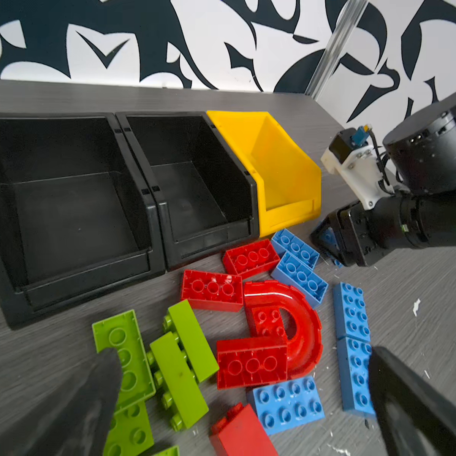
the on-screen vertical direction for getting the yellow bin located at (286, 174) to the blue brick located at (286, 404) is down
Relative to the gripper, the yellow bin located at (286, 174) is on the right.
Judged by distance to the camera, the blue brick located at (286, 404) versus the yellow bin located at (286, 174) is closer.
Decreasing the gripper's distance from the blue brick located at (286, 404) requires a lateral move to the right.
